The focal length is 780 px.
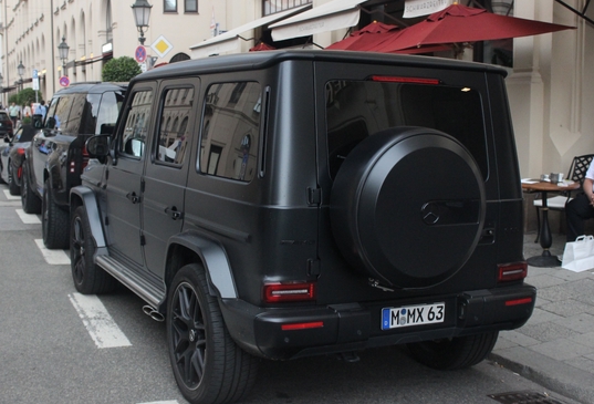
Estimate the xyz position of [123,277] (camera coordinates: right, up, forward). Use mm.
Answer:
(-1303, -564, 5849)

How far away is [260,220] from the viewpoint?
3.99 meters

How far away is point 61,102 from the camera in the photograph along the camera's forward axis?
1021cm

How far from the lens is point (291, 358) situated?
13.3 ft

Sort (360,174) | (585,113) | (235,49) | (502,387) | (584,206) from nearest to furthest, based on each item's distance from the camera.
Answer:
(360,174) < (502,387) < (584,206) < (585,113) < (235,49)

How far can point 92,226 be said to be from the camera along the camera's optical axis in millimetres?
6756

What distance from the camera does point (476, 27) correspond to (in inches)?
356

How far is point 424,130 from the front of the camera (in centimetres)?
404

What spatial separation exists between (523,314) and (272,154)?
1.84 m

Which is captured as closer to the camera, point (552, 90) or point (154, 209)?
point (154, 209)

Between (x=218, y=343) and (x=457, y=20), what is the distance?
6.19m

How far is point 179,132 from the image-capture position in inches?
201

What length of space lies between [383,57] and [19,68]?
223 feet

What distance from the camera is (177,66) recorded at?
533 centimetres

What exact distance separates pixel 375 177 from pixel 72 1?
159 ft

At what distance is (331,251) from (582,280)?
175 inches

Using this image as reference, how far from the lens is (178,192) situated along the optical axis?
16.2ft

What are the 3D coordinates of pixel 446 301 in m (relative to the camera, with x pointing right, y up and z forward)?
(0.84, -0.56, 4.40)

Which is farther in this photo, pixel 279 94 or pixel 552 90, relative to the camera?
pixel 552 90

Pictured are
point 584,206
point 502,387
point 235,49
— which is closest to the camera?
point 502,387

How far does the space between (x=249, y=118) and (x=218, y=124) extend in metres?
0.41

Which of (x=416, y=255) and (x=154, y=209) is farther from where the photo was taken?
(x=154, y=209)

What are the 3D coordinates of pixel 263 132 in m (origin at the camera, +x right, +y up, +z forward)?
(-0.17, 0.36, 4.07)
